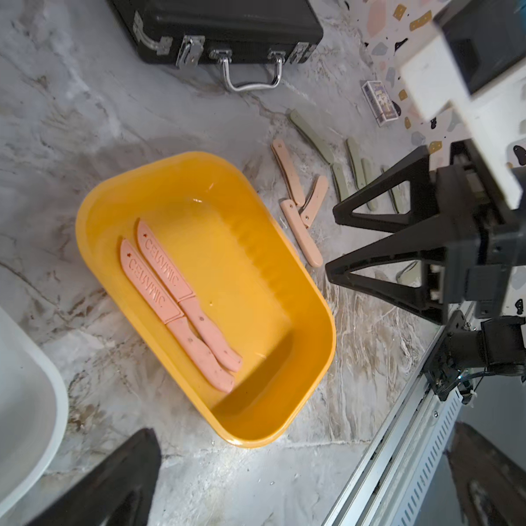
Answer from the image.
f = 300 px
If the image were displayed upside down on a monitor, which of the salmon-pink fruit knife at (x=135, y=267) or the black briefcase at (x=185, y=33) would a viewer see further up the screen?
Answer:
the salmon-pink fruit knife
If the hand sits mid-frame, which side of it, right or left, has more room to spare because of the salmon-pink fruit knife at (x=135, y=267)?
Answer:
right
